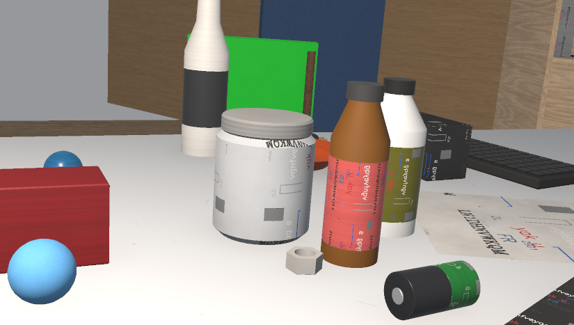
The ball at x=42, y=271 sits 407 mm from the camera.
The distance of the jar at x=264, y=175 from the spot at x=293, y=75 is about 1594 mm.
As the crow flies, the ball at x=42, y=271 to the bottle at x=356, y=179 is 240 mm.
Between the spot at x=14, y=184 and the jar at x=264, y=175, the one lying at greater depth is the jar at x=264, y=175.
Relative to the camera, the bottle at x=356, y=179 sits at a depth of 510 mm.
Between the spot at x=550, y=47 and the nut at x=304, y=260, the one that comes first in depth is the nut at x=304, y=260.
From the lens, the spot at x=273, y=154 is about 539 mm away.
